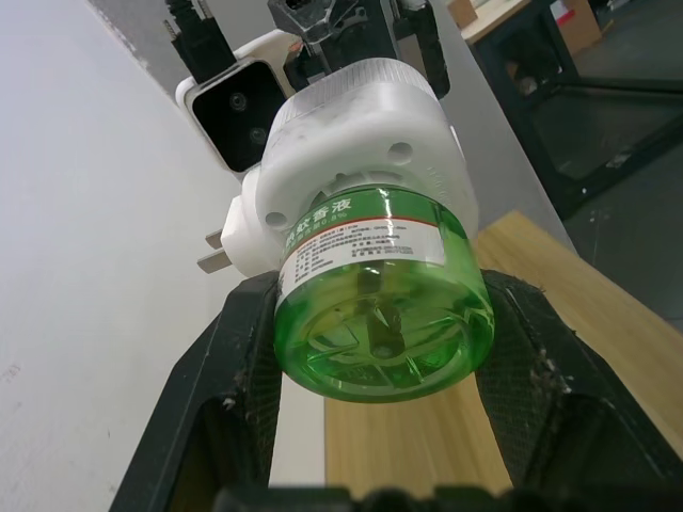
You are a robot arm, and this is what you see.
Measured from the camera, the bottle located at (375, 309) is 74 millimetres away.
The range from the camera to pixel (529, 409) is 69 millimetres.
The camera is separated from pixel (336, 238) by 78 millimetres.
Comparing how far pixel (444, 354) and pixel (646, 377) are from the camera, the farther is pixel (646, 377).
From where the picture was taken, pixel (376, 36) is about 147 millimetres away.
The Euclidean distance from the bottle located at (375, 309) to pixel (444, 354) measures 19 millimetres.
